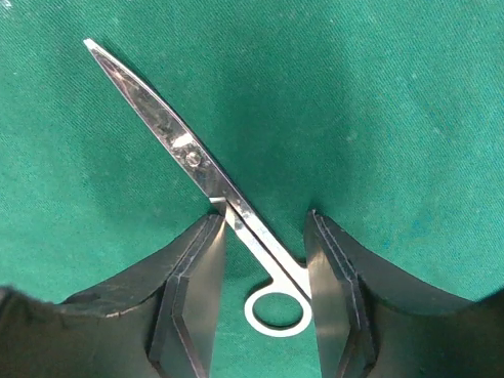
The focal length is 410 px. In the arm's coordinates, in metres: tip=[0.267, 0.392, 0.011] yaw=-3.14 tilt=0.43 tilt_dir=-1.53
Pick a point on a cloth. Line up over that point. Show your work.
Cloth: at (384, 75)
Where the gripper would land: (257, 216)
Gap right in the picture ≈ 0.040 m
Gap up in the picture ≈ 0.053 m
Picture right, in the arm's axes = (cos(yaw), sin(yaw)) = (cos(-3.14), sin(-3.14)) = (-1.000, -0.002)
Picture up, in the arm's axes = (-sin(yaw), cos(yaw)) = (0.002, -1.000)
Move = gap right × picture right + gap up × picture up = 0.040 × (-1.000, -0.002) + 0.053 × (0.002, -1.000) = (-0.040, -0.053) m
Target = tip + move = (0.267, 0.392) + (-0.040, -0.053) = (0.227, 0.339) m
Length of the move = √((-0.040)² + (-0.053)²) = 0.066 m
Lined up to begin with (within 0.02 m)? 0.066 ≥ 0.02, so no
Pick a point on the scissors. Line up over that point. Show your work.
Scissors: at (186, 149)
Where the gripper would land: (257, 216)
Gap right in the picture ≈ -0.023 m
Gap up in the picture ≈ 0.028 m
Picture right, in the arm's axes = (cos(yaw), sin(yaw)) = (cos(-3.14), sin(-3.14)) = (-1.000, -0.002)
Picture up, in the arm's axes = (-sin(yaw), cos(yaw)) = (0.002, -1.000)
Move = gap right × picture right + gap up × picture up = -0.023 × (-1.000, -0.002) + 0.028 × (0.002, -1.000) = (0.023, -0.028) m
Target = tip + move = (0.267, 0.392) + (0.023, -0.028) = (0.290, 0.364) m
Length of the move = √(0.023² + (-0.028)²) = 0.036 m
Lined up to begin with (within 0.02 m)? 0.036 ≥ 0.02, so no
